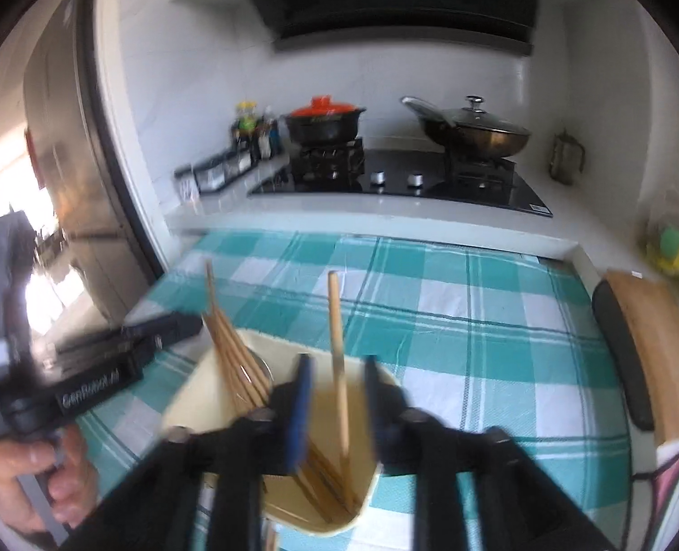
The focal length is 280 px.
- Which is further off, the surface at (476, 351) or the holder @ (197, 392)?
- The surface at (476, 351)
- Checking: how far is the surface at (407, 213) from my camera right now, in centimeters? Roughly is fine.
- 52 cm
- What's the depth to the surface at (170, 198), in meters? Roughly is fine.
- 0.69 m
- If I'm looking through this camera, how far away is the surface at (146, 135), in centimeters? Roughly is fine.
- 55 cm
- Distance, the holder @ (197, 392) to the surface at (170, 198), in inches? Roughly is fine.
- 28 in
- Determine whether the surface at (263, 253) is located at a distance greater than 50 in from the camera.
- No
